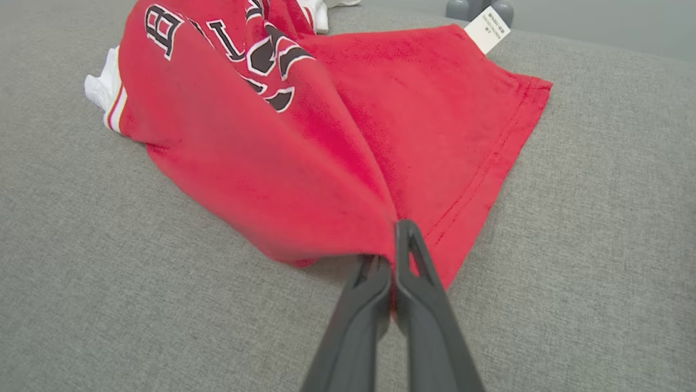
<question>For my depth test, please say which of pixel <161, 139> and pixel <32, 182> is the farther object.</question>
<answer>Pixel <32, 182></answer>
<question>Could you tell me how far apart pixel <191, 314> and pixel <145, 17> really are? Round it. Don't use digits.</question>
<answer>Nineteen centimetres</answer>
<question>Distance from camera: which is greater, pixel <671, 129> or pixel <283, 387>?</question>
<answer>Pixel <671, 129></answer>
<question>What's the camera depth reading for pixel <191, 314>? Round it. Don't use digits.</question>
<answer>Twenty centimetres</answer>
